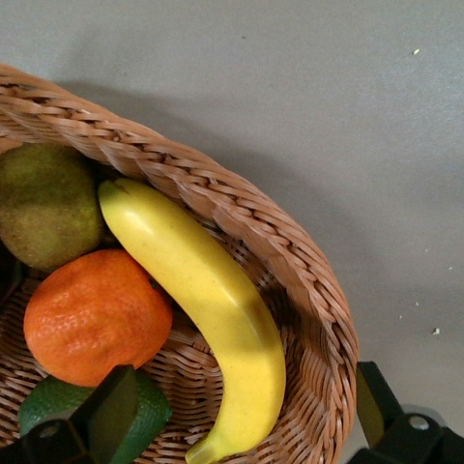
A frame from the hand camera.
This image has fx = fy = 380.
[request] How far away is the banana from the hand's fingertips?
[A] 8.3 cm [B] 1.5 cm [C] 4.7 cm [D] 2.7 cm
[reply] [C]
[request] Robot self-check: advance 2.2 cm in gripper direction; still short of the brownish kiwi?
[A] Yes [B] No
[reply] [A]
[request] If you want to line up with the brownish kiwi, is it a left or a right move?
[A] right [B] left
[reply] [B]
